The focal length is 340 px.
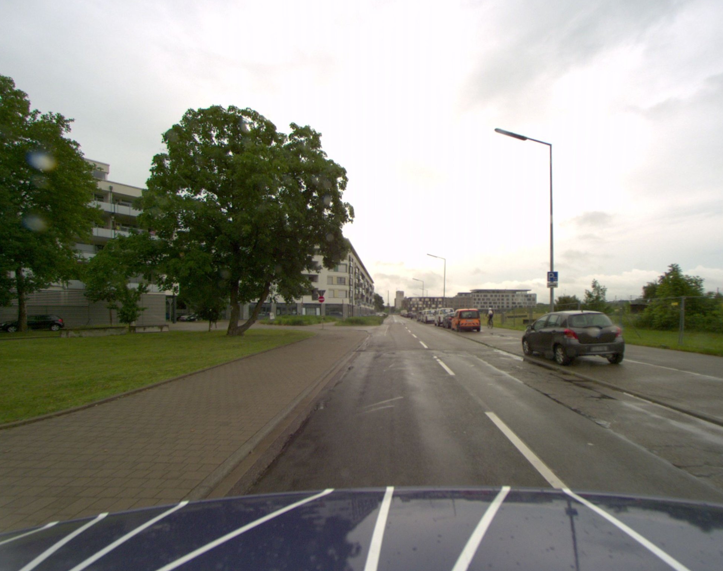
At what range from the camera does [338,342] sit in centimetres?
1829

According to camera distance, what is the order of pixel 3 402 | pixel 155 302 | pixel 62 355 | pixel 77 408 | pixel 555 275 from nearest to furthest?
pixel 77 408, pixel 3 402, pixel 62 355, pixel 555 275, pixel 155 302

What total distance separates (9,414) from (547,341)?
11.7m

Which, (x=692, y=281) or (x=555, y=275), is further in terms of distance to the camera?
(x=692, y=281)

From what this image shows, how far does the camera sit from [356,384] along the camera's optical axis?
7.83m

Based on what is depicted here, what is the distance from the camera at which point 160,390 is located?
7079 mm

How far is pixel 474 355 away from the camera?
40.6ft

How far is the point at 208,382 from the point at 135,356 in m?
6.02

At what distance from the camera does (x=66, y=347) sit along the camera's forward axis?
1380cm

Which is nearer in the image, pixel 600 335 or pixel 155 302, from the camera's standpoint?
pixel 600 335

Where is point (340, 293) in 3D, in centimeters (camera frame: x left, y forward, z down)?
(407, 7575, 188)

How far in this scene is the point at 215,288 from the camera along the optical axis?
62.8 feet

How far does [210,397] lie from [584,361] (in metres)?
8.91

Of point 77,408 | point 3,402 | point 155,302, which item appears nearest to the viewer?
point 77,408

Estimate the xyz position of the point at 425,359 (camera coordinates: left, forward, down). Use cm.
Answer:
(-223, 1142, 256)

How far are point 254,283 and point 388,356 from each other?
12.8 m

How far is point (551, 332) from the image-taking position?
961 cm

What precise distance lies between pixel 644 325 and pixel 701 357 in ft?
52.6

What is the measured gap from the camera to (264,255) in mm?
18512

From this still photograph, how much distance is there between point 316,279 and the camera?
7535 cm

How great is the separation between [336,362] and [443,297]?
33.6 metres

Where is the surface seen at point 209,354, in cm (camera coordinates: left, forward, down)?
(537, 1263, 252)
